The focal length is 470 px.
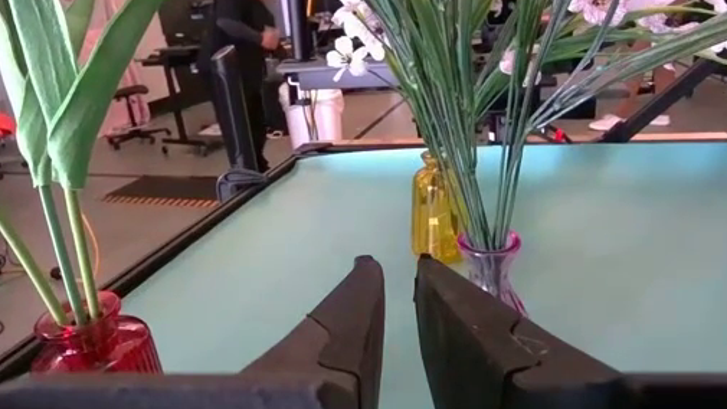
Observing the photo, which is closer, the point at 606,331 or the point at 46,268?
the point at 606,331

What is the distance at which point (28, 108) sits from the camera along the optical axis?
197 mm

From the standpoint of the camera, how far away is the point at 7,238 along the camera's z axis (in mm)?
193

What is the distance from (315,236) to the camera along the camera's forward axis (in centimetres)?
56.5

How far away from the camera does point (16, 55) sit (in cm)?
19.7

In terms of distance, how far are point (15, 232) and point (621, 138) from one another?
76.3 cm

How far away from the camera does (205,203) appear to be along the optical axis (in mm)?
3158

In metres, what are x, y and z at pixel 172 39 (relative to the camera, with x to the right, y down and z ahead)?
(-1.716, -1.477, 4.108)

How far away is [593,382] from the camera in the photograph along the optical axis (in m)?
0.042

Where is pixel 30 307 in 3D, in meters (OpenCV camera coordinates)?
(-1.562, 0.483, 2.157)

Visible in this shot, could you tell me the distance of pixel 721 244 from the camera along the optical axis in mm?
456

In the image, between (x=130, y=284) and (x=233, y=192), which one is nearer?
(x=130, y=284)

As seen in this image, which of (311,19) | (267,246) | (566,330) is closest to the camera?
(566,330)

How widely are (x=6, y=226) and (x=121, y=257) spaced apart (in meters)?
2.655

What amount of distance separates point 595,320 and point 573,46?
0.777 feet

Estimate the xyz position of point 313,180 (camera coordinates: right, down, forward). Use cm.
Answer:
(-8.2, -3.9, 75.2)

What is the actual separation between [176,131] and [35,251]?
2.379 m

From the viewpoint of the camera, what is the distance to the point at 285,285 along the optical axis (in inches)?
18.52

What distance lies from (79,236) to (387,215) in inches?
16.96

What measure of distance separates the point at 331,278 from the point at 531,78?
0.998ft

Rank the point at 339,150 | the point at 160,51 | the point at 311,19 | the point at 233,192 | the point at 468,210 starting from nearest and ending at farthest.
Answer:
the point at 468,210, the point at 233,192, the point at 339,150, the point at 311,19, the point at 160,51

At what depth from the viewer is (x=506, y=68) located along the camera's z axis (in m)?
0.232

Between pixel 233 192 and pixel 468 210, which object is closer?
pixel 468 210
